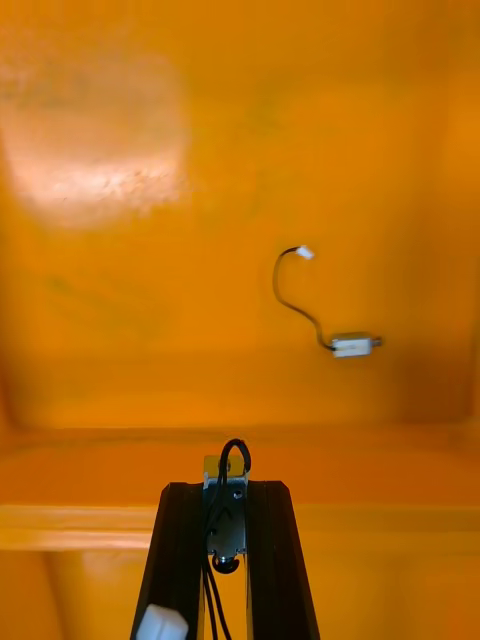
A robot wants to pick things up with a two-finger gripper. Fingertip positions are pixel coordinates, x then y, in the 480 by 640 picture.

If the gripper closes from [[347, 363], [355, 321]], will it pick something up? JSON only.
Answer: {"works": true}

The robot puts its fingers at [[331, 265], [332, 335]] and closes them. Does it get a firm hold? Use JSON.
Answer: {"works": false, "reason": "finger_hits_object"}

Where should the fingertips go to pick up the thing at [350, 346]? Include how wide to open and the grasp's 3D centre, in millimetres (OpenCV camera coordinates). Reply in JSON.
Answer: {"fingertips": [[353, 317], [353, 368]], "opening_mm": 32, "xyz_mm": [73, 20, 234]}

